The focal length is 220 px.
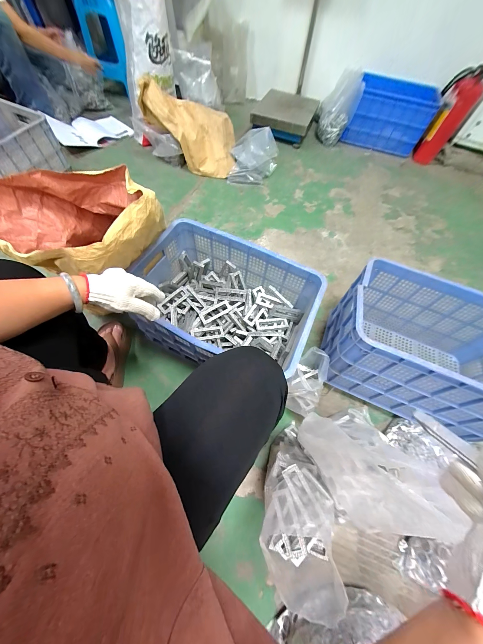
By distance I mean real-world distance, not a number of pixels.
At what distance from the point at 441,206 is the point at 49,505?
1.925 meters

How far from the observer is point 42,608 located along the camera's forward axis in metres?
0.100

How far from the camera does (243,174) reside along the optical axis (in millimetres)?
1317

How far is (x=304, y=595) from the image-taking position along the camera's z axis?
19.83 inches

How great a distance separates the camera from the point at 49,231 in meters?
0.566

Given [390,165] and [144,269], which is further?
[390,165]

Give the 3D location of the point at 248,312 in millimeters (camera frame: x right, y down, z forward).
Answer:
(25, -35, 786)

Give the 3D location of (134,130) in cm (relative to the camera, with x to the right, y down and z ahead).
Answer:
(-63.6, -114.0, 131.3)

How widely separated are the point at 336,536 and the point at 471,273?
1.298m

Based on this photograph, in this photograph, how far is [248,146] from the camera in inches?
51.17

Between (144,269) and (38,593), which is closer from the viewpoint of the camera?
(38,593)

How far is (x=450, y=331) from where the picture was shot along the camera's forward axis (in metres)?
0.779

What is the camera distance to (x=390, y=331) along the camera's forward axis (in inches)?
34.68

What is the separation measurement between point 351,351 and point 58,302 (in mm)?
633

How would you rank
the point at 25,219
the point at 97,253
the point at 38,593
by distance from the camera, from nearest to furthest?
1. the point at 38,593
2. the point at 97,253
3. the point at 25,219

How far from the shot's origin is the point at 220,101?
174.6cm

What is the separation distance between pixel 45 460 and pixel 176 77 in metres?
2.212

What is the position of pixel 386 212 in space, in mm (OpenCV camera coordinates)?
(844, -634, 1278)

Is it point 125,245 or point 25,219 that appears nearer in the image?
point 125,245

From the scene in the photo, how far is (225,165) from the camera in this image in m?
1.292

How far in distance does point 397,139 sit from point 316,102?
0.677 meters

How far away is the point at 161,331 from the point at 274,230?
80.7 cm

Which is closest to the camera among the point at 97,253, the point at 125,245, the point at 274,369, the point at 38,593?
the point at 38,593
